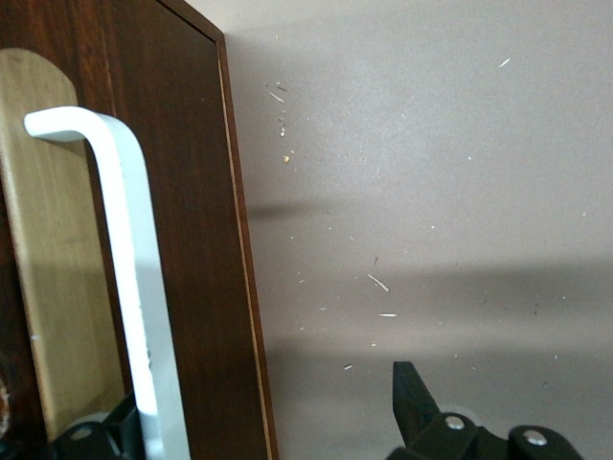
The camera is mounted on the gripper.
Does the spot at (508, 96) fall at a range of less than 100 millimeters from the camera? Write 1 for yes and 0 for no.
0

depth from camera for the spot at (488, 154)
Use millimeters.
~216 millimeters

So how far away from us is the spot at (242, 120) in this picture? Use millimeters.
~259 millimeters

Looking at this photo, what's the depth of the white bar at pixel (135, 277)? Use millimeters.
~110 millimeters

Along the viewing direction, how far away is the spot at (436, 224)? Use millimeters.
~229 millimeters

